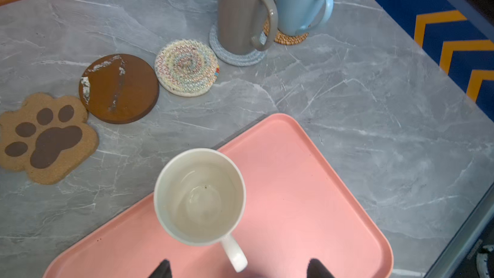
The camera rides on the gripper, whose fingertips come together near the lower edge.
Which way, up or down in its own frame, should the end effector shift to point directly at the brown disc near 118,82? up
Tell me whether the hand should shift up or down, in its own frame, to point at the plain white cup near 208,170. down
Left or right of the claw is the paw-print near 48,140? left
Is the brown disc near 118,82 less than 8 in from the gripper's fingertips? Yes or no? No.
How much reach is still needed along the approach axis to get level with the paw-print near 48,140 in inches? 7.6
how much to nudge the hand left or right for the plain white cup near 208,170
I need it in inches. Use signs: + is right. -1.3
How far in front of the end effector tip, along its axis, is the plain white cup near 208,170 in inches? 5.3
